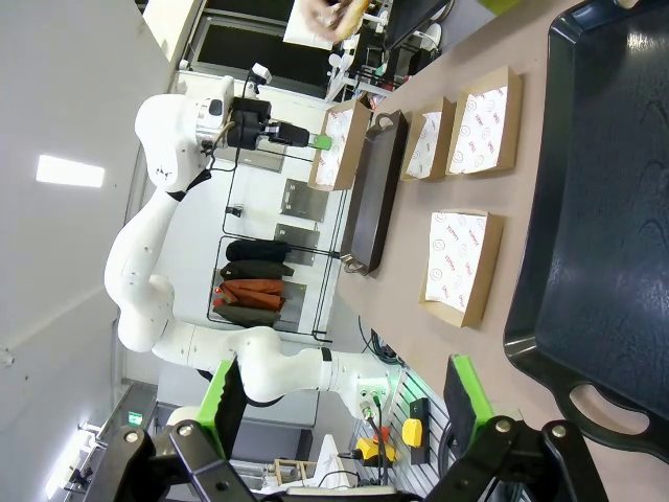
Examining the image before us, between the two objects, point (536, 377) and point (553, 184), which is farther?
point (553, 184)

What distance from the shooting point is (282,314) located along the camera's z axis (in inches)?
173.19

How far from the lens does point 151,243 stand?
691 millimetres

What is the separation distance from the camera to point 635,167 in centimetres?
24.3

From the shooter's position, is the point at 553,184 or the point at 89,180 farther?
the point at 89,180

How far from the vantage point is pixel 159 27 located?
10.823 feet

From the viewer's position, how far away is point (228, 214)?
4190mm

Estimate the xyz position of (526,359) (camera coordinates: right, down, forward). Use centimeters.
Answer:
(18.4, 9.6, 32.6)

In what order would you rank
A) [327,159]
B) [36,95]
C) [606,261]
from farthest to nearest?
[36,95] > [327,159] > [606,261]

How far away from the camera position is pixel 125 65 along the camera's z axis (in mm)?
2636

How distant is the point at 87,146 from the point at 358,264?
106.53 inches

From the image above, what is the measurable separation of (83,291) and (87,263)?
25.9 cm

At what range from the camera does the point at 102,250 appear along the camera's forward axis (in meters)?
3.192

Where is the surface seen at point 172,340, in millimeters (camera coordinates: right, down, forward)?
(-390, 193, 840)

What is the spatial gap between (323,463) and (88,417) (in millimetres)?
3399

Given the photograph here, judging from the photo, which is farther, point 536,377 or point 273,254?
point 273,254

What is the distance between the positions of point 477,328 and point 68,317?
3321mm

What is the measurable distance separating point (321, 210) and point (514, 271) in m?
4.089

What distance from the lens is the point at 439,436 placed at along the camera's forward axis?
0.700 m

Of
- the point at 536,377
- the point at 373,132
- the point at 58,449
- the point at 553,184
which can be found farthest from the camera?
the point at 58,449

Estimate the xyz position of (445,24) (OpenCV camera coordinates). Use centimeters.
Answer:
(95.5, -204.0, 275.0)

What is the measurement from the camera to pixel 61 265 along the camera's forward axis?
2.424 meters

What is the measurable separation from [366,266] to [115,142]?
3.115 meters
